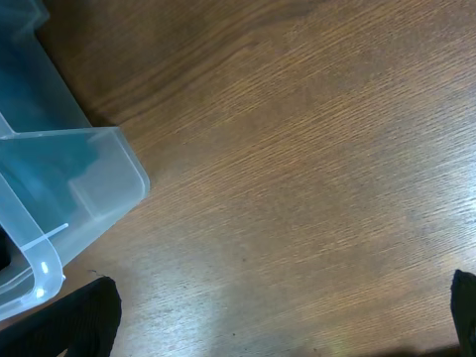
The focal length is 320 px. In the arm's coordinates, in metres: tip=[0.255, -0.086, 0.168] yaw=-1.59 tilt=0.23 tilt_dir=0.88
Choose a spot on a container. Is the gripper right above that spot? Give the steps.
Container: pixel (53, 178)
Going straight down, the gripper lands at: (313, 159)
Gap right in the picture: about -0.191 m
Gap up in the picture: about -0.011 m
Picture right, in the arm's axes = (cos(yaw), sin(yaw)) = (cos(-1.59), sin(-1.59)) = (-0.019, -1.000)
Picture up, in the arm's axes = (-sin(yaw), cos(yaw)) = (1.000, -0.019)
Move = gap right * picture right + gap up * picture up = -0.191 * (-0.019, -1.000) + (-0.011) * (1.000, -0.019) = (-0.007, 0.191) m
New position = tip + move = (0.255, -0.086) + (-0.007, 0.191) = (0.248, 0.105) m
Distance to move = sqrt((-0.007)^2 + 0.191^2) = 0.191 m
Lined up (within 0.02 m)? 0.191 >= 0.02, so no
